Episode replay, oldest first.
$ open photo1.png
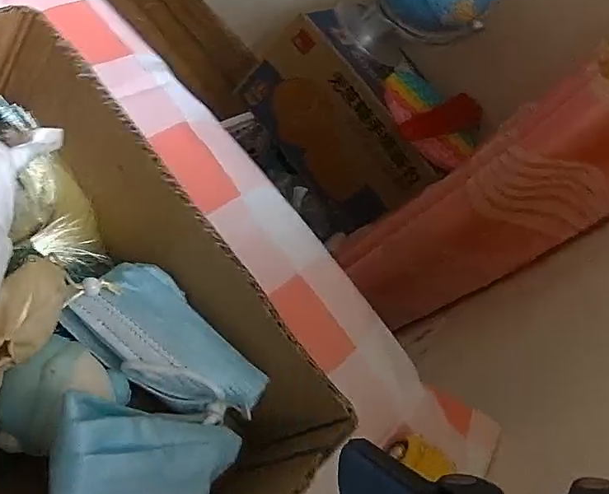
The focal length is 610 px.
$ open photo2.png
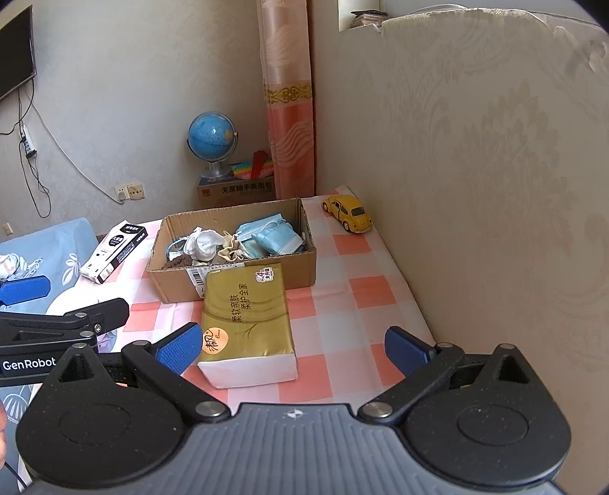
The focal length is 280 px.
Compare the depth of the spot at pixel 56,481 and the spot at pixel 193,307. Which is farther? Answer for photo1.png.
The spot at pixel 193,307.
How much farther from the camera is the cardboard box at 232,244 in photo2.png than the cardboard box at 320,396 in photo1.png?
10.8 centimetres.
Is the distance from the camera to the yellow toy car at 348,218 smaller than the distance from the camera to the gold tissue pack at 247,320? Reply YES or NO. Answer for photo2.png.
NO.
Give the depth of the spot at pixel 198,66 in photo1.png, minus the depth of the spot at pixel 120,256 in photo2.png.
78.7 centimetres.
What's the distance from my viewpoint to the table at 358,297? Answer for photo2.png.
37.5 centimetres.
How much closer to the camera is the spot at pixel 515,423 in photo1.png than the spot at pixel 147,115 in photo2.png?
62.3 centimetres.
